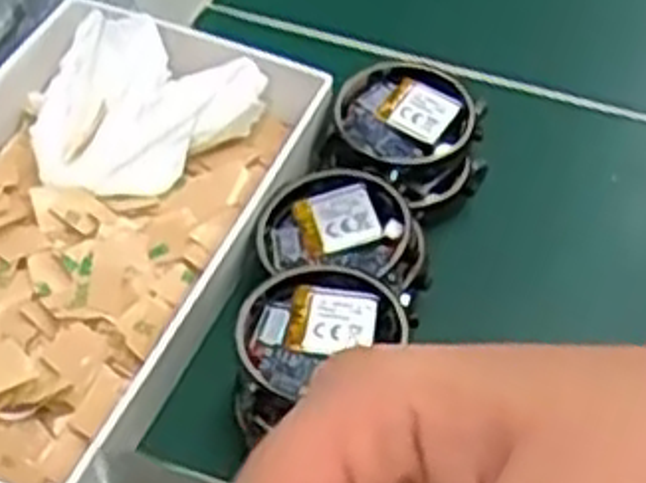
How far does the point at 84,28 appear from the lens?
39.0cm

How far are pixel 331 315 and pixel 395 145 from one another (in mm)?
85

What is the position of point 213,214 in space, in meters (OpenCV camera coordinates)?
(-0.034, -0.008, 0.362)

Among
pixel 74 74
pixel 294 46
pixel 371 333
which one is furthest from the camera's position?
pixel 294 46

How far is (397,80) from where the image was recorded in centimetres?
39.0

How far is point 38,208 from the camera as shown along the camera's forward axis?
13.94 inches

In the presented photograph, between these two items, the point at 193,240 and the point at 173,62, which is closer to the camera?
the point at 193,240

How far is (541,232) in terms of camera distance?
392 mm

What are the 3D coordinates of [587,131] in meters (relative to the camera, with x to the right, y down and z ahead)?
(0.089, -0.037, 0.394)

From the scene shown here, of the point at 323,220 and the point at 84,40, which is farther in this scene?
the point at 84,40

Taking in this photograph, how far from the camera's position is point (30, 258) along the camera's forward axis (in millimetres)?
341

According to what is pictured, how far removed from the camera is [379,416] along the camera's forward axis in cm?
20.5

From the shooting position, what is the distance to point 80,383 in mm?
316

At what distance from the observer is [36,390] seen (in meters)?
0.312

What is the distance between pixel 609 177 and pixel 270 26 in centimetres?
14.0

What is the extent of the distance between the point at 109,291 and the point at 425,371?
0.149m

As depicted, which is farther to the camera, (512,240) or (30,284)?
(512,240)

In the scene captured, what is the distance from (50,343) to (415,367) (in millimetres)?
145

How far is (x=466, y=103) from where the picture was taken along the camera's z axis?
0.378m

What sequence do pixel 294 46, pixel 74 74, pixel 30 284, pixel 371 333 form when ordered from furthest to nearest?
pixel 294 46 → pixel 74 74 → pixel 30 284 → pixel 371 333

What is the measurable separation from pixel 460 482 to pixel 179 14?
28.9cm

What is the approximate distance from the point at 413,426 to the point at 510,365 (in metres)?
0.025

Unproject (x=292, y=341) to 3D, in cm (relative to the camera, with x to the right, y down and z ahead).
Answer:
(-0.8, 2.6, 30.3)
